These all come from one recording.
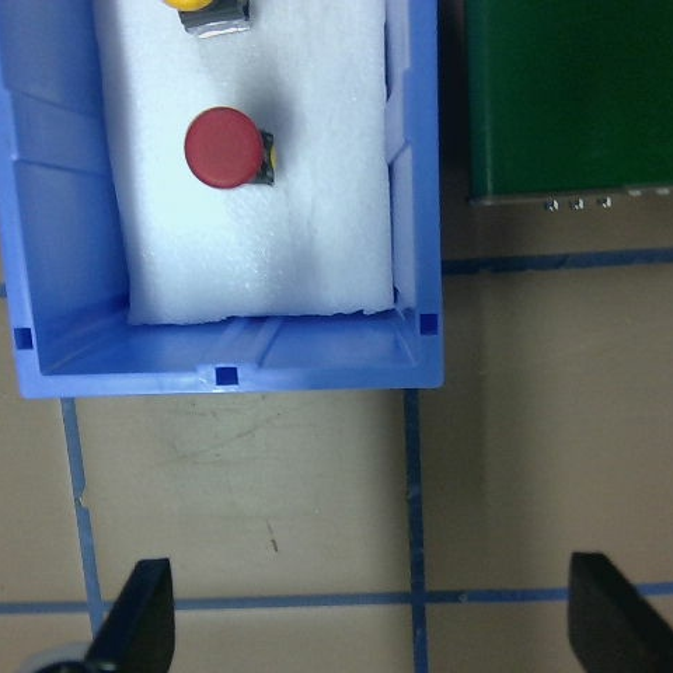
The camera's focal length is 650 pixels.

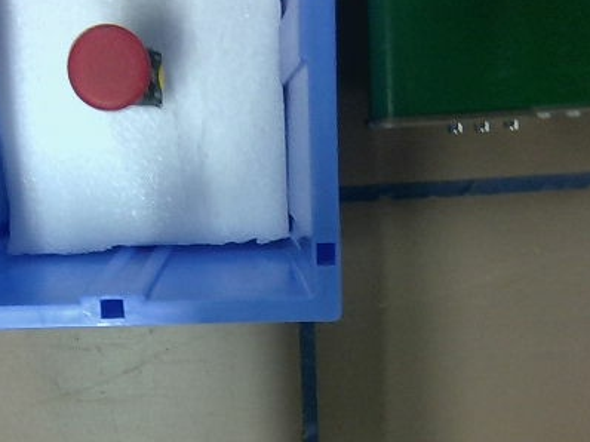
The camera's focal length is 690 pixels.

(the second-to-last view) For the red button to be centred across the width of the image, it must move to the right.
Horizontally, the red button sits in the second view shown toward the left.
